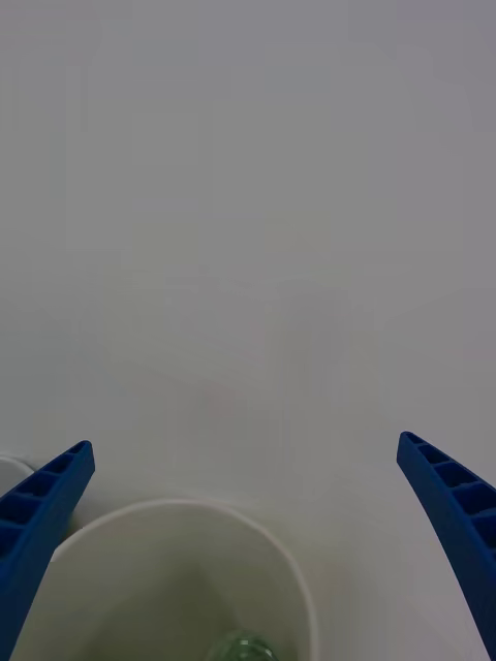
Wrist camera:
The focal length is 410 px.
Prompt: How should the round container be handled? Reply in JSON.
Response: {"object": "pale round open container", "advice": "grip it gently by the rim or sides and keep it upright so the green item inside does not fall out"}

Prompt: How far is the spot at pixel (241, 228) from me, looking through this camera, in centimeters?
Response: 30.3

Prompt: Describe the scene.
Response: A pale, round, open container sits at the bottom of the view on a plain light grey surface, with something green and shiny inside it. Part of another pale rim shows at the left edge. Two blue ribbed gripper fingers reach in from the lower left and right.

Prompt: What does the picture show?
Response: Two blue gripper fingers are seen above a pale round container on a plain light surface.

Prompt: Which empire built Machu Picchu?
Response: The Inca Empire

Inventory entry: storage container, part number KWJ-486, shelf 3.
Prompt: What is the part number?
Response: The part number is KWJ-486.

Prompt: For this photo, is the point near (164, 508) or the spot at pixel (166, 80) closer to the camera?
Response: spot at pixel (166, 80)

